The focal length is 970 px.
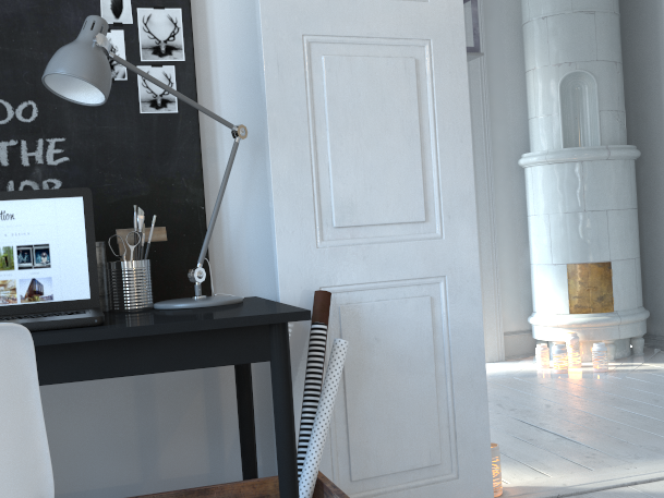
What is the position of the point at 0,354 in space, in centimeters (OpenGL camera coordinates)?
(-51, -16, -152)

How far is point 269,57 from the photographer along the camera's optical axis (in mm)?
2711

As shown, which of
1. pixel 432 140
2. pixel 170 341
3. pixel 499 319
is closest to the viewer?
pixel 170 341

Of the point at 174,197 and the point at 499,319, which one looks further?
the point at 499,319

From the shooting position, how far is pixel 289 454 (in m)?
2.15

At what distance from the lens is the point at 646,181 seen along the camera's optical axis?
6395 mm

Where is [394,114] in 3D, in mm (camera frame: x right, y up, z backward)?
(185, 397, -2865)

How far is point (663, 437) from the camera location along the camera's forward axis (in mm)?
3859

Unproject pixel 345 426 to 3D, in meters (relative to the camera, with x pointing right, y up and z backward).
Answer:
(0.04, -0.52, -2.80)

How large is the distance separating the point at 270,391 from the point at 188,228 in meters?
0.55

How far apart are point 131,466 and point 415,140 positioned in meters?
1.26

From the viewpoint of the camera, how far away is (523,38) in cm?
622

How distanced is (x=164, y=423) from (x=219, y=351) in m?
0.78

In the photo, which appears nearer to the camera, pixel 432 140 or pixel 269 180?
pixel 269 180

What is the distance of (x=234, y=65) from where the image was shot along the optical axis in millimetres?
2861

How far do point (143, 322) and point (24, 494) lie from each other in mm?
576

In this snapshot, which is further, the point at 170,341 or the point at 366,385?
the point at 366,385

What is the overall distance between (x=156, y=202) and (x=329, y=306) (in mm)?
567

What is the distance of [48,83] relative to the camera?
2.30 metres

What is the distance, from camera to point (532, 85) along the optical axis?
612 cm

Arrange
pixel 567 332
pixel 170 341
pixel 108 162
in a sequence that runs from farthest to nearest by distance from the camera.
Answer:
pixel 567 332
pixel 108 162
pixel 170 341

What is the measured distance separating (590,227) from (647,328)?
42.7 inches

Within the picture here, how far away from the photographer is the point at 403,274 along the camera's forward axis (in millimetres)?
2874
